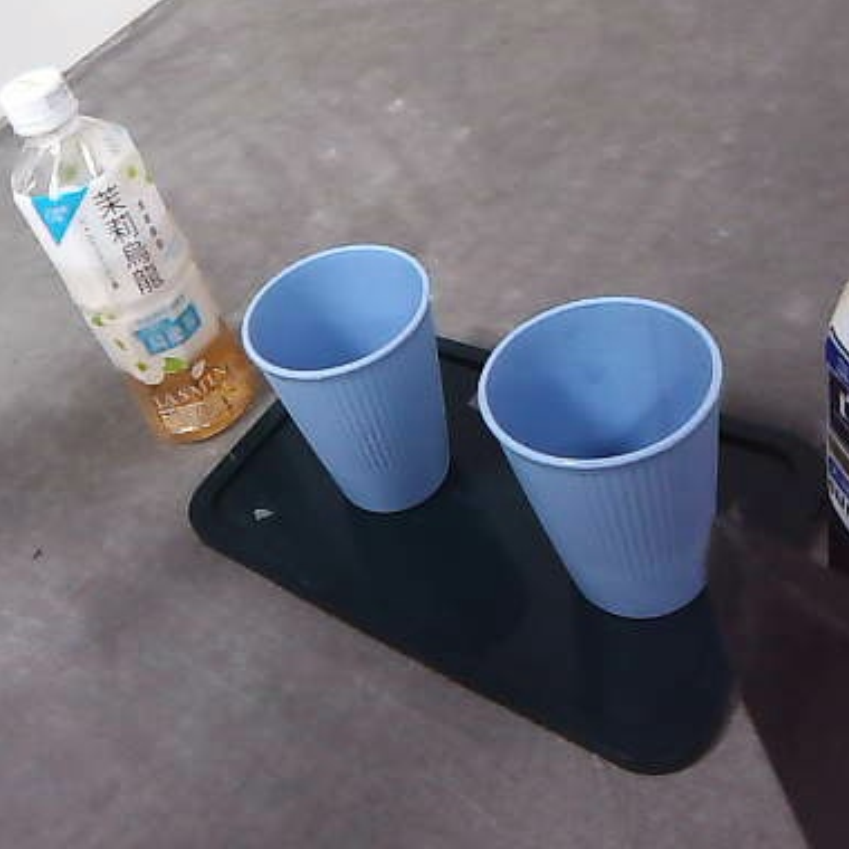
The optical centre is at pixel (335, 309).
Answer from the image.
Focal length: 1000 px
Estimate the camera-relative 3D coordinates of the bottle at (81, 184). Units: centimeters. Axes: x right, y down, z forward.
(-11.4, -5.6, 45.3)
